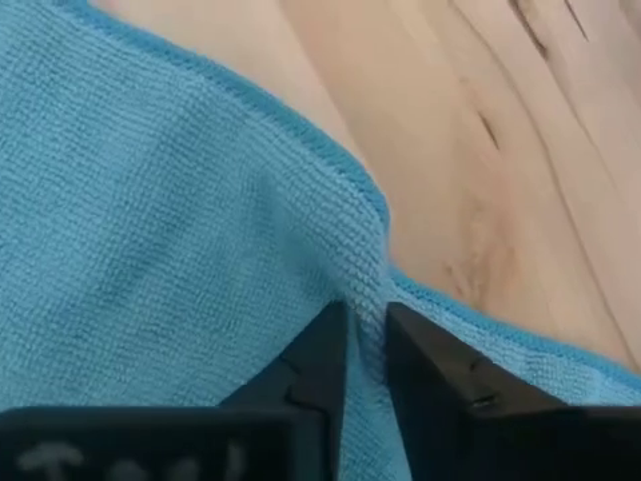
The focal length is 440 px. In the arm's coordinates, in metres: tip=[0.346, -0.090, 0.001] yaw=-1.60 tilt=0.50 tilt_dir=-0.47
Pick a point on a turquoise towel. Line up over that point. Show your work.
Turquoise towel: at (139, 221)
Spot straight below the gripper: (365, 316)
Offset right in the image ~ -0.056 m
Offset up in the image ~ 0.023 m
Image right, in the arm's axes = (cos(yaw), sin(yaw)) = (cos(-1.60), sin(-1.60)) = (-0.029, -1.000)
Image up, in the arm's axes = (-sin(yaw), cos(yaw)) = (1.000, -0.029)
Move = offset right * image right + offset up * image up = -0.056 * (-0.029, -1.000) + 0.023 * (1.000, -0.029) = (0.025, 0.055) m
Goal = tip + move = (0.346, -0.090) + (0.025, 0.055) = (0.371, -0.035) m
Distance to move = sqrt(0.025**2 + 0.055**2) = 0.060 m
Lined up before moving (within 0.02 m)? 0.060 >= 0.02, so no
